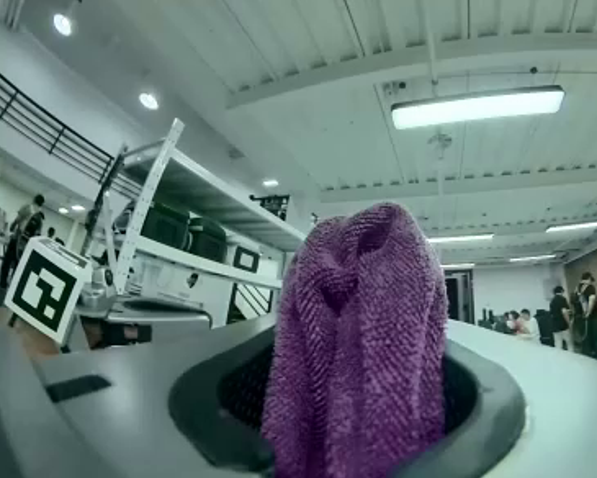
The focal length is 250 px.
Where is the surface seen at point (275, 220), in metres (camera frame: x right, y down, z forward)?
(-0.170, -0.136, 1.844)

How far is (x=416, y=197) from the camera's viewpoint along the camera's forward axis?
2.856 metres

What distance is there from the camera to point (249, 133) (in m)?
2.323

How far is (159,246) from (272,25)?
1.506 m

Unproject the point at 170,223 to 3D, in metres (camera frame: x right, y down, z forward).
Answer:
(-0.653, -0.062, 1.243)

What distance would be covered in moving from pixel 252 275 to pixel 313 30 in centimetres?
165.5

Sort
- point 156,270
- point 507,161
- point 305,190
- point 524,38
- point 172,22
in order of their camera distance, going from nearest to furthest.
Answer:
point 524,38, point 172,22, point 507,161, point 305,190, point 156,270

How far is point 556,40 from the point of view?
655mm

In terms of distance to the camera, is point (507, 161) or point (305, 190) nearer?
point (507, 161)

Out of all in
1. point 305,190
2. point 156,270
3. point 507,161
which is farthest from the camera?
point 156,270

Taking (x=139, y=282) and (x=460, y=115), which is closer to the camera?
(x=460, y=115)

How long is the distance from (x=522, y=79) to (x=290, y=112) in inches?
79.03

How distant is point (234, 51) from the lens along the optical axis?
155.2 centimetres

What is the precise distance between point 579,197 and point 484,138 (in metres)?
2.540

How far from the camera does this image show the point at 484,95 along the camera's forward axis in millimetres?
1062

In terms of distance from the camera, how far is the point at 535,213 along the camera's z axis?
3048 mm

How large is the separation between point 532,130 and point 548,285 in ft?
16.842

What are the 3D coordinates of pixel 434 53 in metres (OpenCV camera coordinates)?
(0.738, -1.036, 0.997)

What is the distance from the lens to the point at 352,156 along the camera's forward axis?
2.596 metres

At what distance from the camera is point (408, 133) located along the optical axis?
2.032m

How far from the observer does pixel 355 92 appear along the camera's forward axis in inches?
67.27

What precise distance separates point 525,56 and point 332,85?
1.286 meters

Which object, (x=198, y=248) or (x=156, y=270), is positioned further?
(x=156, y=270)
